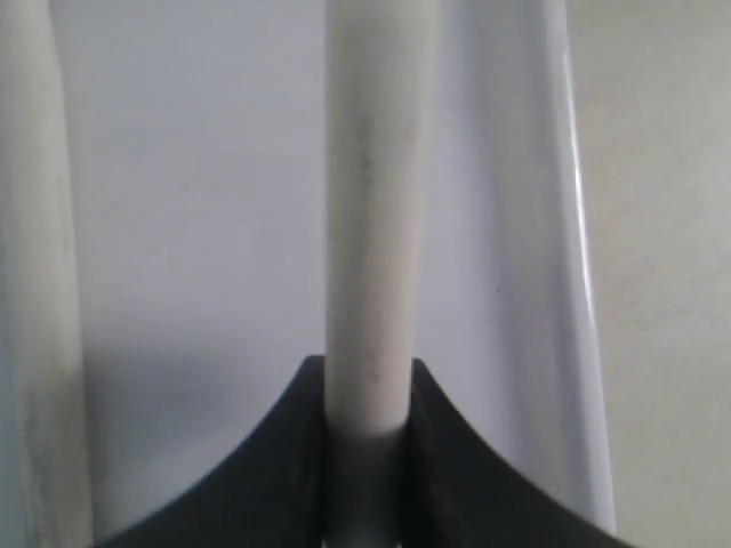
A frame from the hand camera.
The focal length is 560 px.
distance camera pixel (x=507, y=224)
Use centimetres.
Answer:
14.9 cm.
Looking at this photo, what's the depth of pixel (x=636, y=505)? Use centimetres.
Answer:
16.3 cm.
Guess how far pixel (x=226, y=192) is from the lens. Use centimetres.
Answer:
14.0 cm.
